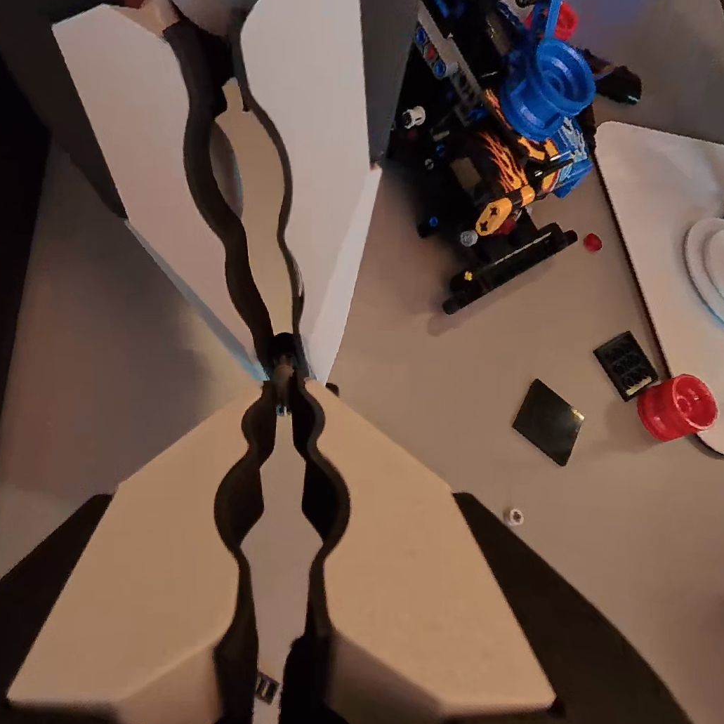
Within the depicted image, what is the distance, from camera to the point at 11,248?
19.2cm

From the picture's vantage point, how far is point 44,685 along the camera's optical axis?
5.5 centimetres

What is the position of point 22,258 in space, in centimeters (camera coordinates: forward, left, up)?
(19.6, 12.5, 3.6)

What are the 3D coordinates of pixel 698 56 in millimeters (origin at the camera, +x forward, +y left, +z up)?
(528, -253, 230)

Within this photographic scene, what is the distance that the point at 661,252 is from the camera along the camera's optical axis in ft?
1.28

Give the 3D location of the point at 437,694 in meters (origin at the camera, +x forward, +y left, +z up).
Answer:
(0.061, -0.008, -0.038)

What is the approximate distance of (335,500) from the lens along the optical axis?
95 mm

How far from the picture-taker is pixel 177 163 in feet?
0.44

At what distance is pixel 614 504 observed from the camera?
29.1 cm

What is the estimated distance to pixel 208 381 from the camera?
0.22 metres

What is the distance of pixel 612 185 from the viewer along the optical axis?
1.298 ft

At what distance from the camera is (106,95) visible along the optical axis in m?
0.13
